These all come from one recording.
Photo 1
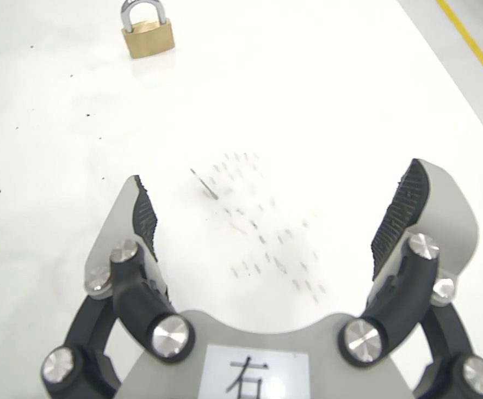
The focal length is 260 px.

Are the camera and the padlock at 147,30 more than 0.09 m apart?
yes
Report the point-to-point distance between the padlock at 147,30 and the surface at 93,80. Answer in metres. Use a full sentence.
In the real scene, the padlock at 147,30 and the surface at 93,80 are separated by 0.071 m, point to point.
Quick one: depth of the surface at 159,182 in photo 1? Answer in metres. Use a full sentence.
The image puts the surface at 159,182 in photo 1 at a depth of 0.227 m.
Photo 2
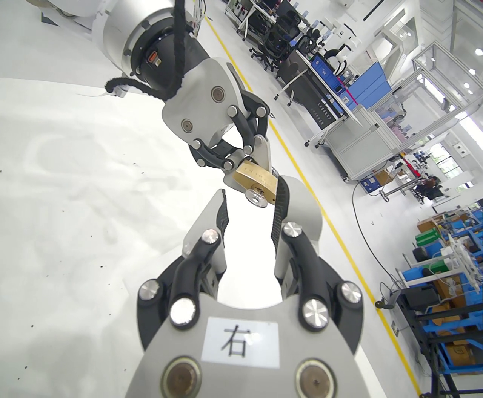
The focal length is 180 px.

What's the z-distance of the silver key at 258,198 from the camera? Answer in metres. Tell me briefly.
The depth of the silver key at 258,198 is 0.156 m.
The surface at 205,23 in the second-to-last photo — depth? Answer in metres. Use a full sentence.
The surface at 205,23 in the second-to-last photo is at a depth of 0.263 m.
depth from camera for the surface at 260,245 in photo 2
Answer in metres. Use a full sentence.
The image puts the surface at 260,245 in photo 2 at a depth of 0.394 m.
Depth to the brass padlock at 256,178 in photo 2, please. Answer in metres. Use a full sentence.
The brass padlock at 256,178 in photo 2 appears at a camera distance of 0.151 m.
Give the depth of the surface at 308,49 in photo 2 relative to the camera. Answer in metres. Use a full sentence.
The surface at 308,49 in photo 2 appears at a camera distance of 3.776 m.
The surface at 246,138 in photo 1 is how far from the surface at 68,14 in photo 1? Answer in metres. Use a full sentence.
distance from the surface at 68,14 in photo 1 to the surface at 246,138 in photo 1 is roughly 0.236 m
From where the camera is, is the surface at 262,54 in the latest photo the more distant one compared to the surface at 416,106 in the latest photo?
yes
